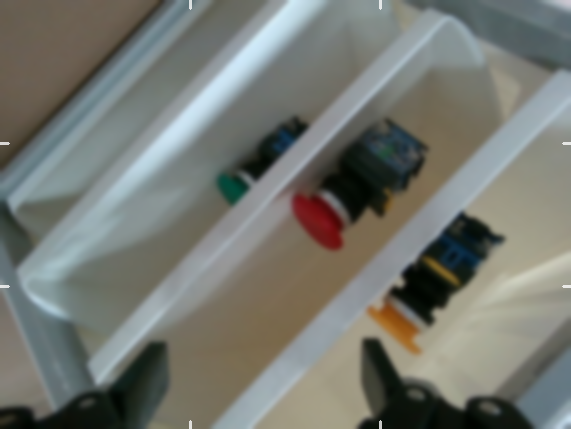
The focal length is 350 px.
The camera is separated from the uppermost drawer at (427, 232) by 15 cm.
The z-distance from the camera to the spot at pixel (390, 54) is 17 cm.
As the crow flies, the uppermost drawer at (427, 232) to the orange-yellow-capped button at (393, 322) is 6 cm.
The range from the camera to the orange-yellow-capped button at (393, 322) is 19 cm.
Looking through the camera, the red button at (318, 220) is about 19 cm away.
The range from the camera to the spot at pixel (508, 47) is 17 cm.
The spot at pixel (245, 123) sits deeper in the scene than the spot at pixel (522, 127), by 8 cm.
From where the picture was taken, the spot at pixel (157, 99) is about 24 cm away.
